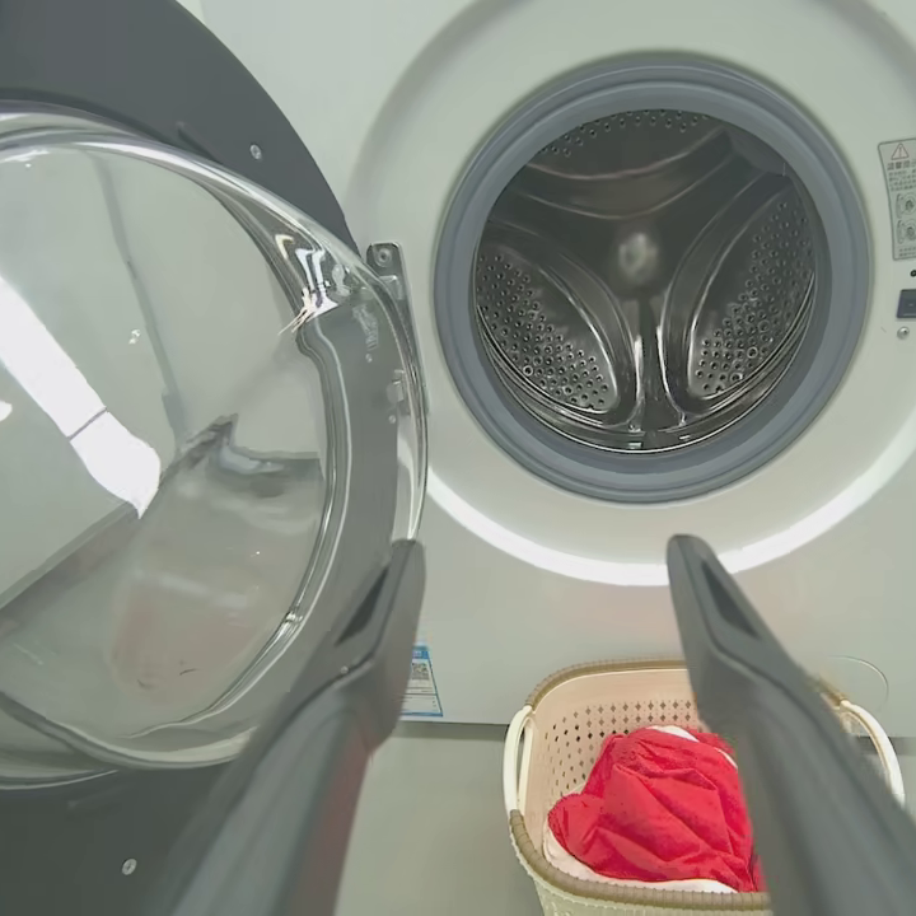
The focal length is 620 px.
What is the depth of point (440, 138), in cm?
42.5
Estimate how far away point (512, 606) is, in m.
0.586
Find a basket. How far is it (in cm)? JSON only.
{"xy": [611, 697], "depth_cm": 60.4}
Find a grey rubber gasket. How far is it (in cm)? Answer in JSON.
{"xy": [627, 84], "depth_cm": 40.7}
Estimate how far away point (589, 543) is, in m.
0.556
